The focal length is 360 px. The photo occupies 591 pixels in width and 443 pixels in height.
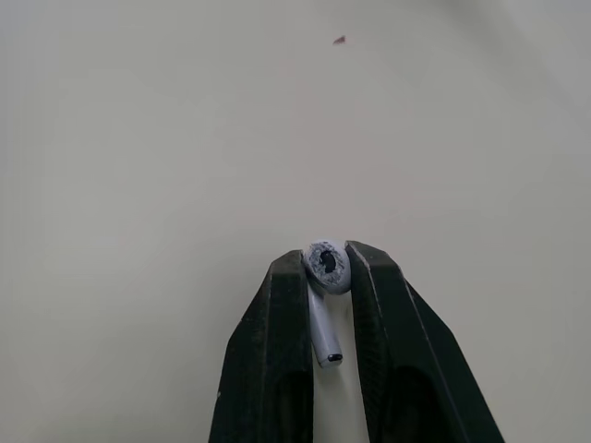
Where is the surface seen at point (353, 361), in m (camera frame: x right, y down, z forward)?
(0.014, 0.035, 0.091)

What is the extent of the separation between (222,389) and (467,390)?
0.133ft

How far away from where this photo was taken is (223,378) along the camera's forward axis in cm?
6.1

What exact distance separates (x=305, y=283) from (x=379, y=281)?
1.6 centimetres

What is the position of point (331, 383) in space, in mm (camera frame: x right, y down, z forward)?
(9, 40, 89)

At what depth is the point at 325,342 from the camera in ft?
0.28

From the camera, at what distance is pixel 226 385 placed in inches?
2.37

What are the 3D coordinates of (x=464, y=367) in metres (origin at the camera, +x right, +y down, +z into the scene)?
(0.029, 0.025, 0.062)

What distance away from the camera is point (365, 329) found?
7.4cm

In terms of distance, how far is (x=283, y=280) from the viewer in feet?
0.25

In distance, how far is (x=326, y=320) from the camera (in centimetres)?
8.8

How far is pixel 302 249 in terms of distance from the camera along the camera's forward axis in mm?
99

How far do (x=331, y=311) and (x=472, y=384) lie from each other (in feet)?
0.13

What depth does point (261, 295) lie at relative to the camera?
7.3 cm

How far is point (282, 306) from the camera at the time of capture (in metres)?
0.07
